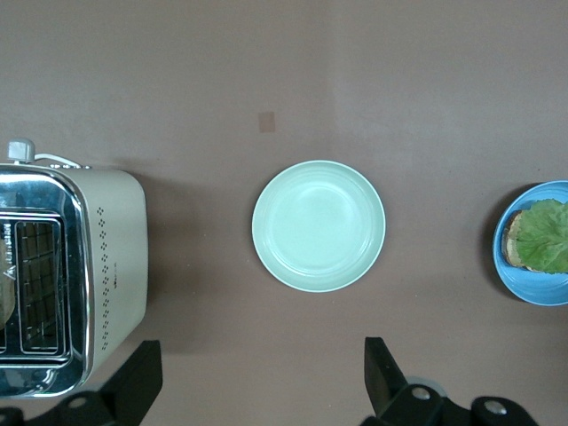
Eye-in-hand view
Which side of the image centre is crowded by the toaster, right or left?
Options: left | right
left
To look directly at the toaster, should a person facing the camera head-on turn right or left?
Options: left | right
right
